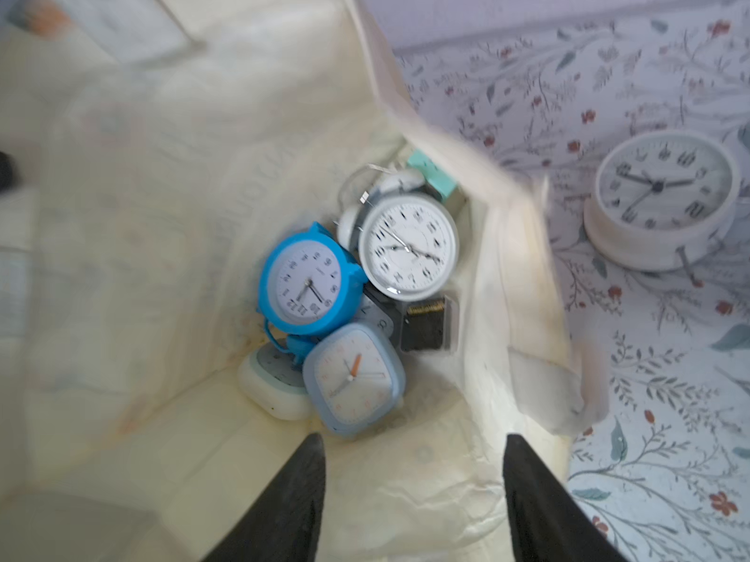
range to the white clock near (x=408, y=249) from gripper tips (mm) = 165
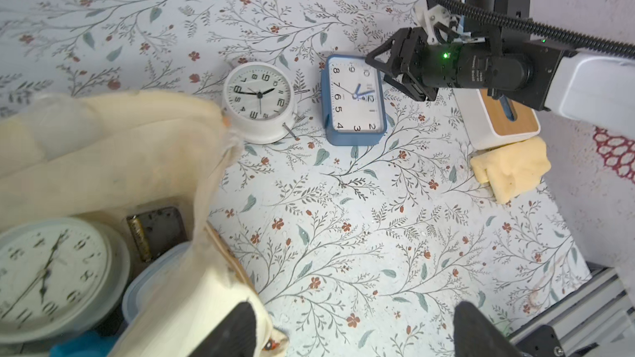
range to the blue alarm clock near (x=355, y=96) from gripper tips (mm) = 402
